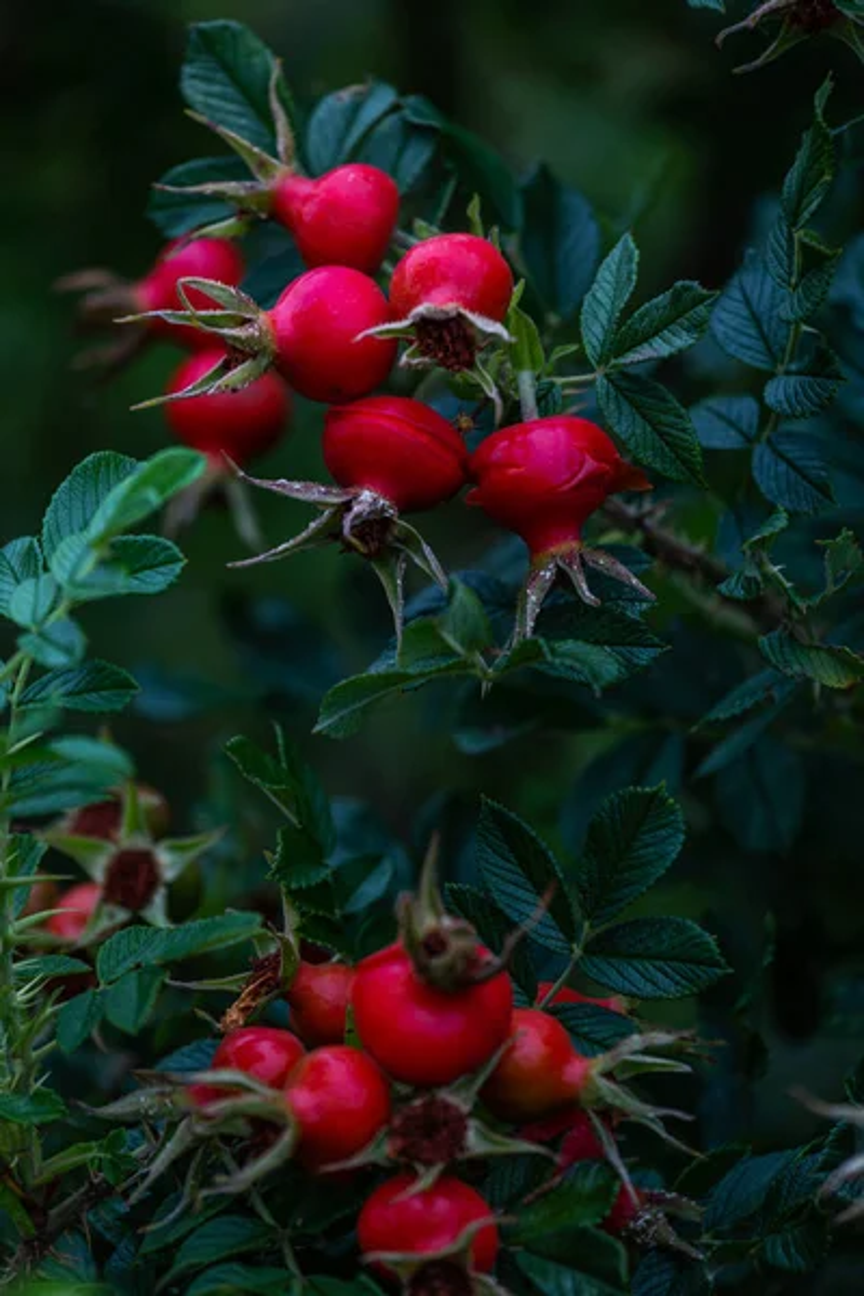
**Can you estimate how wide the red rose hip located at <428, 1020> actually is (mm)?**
Probably around 22 mm.

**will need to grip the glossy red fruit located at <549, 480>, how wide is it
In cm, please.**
Maybe 2.7 cm.

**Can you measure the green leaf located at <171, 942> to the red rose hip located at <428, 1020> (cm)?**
It comes to 4.4 cm.

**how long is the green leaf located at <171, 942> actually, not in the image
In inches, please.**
close to 1.0 in

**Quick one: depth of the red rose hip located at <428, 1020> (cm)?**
Depth: 33.5 cm.

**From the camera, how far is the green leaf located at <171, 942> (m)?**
0.355 m.

